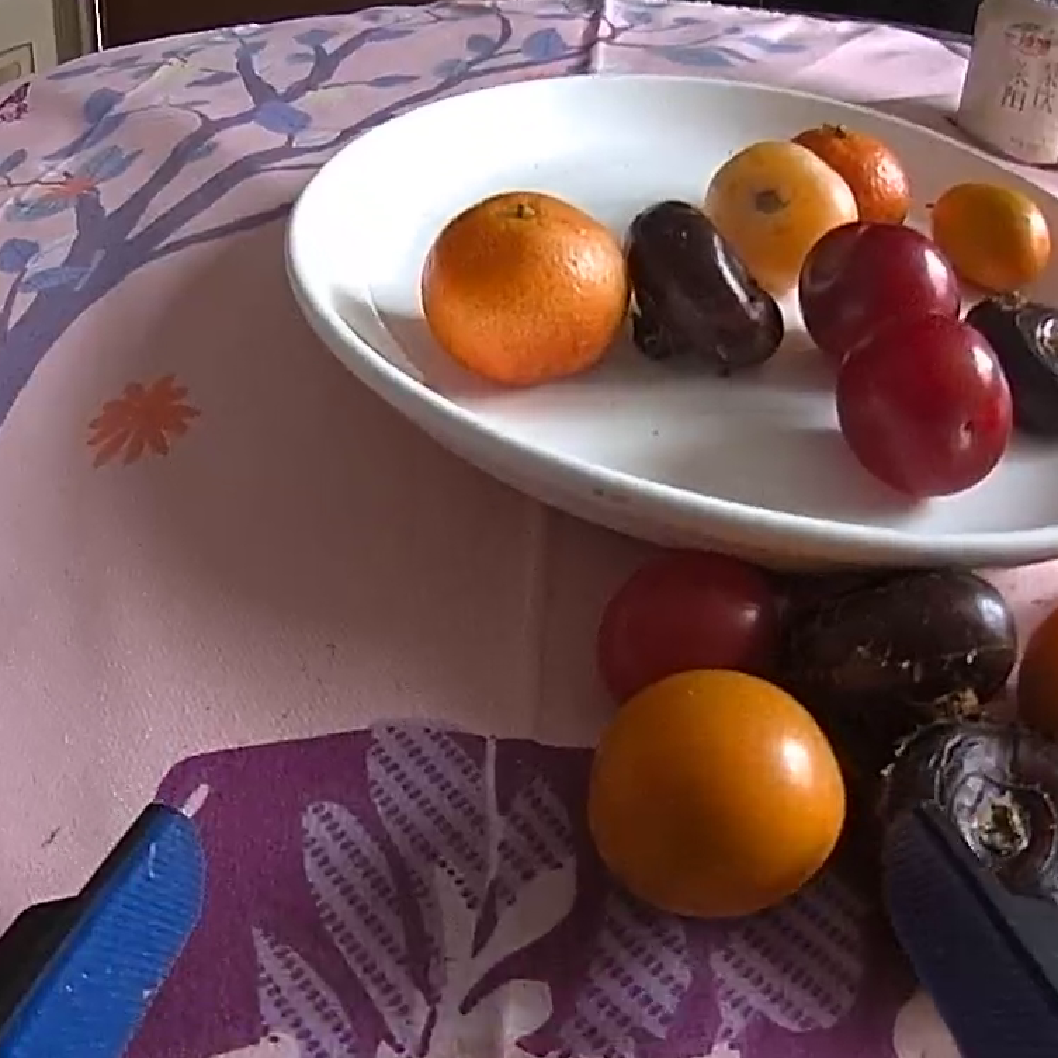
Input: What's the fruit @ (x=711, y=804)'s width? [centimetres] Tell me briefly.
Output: 3.6 centimetres
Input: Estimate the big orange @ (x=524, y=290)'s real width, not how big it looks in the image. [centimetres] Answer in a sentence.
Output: I'd say 4.5 centimetres.
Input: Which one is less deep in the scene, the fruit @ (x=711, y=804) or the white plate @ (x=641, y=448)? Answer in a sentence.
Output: The fruit is closest.
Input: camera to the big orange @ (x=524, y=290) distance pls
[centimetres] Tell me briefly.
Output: Around 17.3 centimetres.
